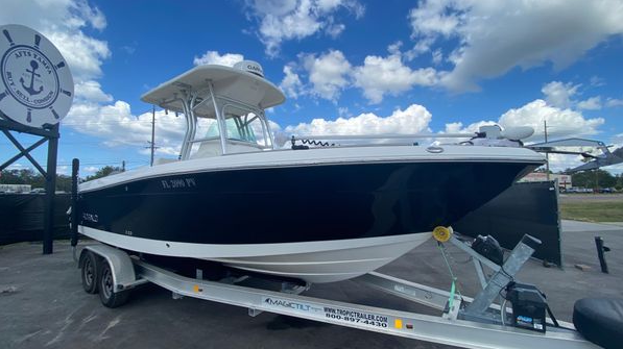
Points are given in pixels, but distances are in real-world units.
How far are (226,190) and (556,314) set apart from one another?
3987mm

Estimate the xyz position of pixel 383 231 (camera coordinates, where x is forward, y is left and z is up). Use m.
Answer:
(2.74, -0.60, -0.48)

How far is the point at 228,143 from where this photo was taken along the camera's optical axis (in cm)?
393

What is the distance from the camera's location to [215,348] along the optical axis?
294 centimetres

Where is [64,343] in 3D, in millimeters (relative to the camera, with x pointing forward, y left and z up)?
(3024, 2280, -1558)

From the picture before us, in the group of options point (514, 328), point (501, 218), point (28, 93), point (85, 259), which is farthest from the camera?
point (501, 218)

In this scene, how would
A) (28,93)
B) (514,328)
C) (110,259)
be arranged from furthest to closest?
(28,93)
(110,259)
(514,328)

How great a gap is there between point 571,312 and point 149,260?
522 cm

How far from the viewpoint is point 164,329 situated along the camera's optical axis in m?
3.34

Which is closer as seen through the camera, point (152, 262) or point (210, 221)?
point (210, 221)

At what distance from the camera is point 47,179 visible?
7.74 meters

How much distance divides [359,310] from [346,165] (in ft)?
3.84

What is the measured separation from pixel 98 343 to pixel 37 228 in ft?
26.4

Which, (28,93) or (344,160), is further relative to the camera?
(28,93)

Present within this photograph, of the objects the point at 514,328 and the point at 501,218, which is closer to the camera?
the point at 514,328

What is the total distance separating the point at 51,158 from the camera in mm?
7760

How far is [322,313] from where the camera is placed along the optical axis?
2.72 meters

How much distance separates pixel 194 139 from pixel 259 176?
5.98 ft

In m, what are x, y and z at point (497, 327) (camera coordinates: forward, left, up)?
(2.22, -1.26, -1.04)

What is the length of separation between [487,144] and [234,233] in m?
2.28

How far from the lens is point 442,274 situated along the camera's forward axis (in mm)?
5652

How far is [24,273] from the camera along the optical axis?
563 centimetres

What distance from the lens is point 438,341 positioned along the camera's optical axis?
2.33m
